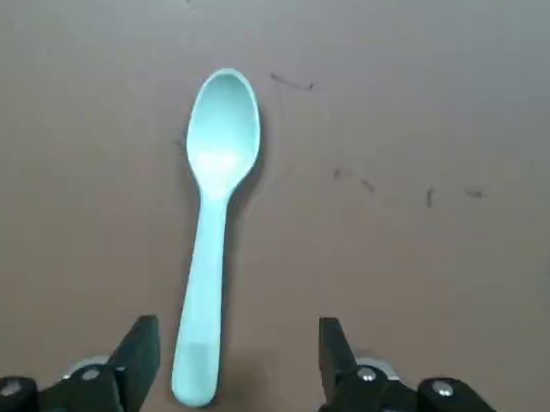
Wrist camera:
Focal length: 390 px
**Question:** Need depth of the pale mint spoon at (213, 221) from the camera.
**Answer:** Roughly 17.4 centimeters

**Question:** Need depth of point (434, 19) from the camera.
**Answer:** Roughly 17.0 centimeters

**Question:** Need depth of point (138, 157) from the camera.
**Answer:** Roughly 18.5 centimeters

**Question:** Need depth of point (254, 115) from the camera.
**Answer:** Roughly 17.1 centimeters

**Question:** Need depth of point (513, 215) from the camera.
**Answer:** Roughly 17.4 centimeters

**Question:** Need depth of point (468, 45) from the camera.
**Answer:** Roughly 17.0 centimeters

